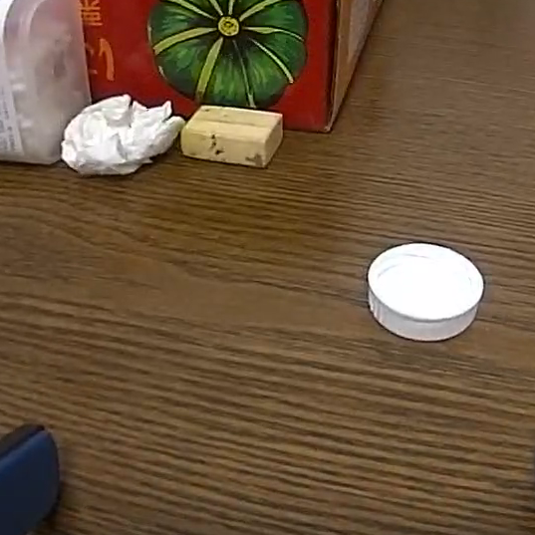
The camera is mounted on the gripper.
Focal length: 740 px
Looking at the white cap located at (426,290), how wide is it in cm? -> 3.1 cm
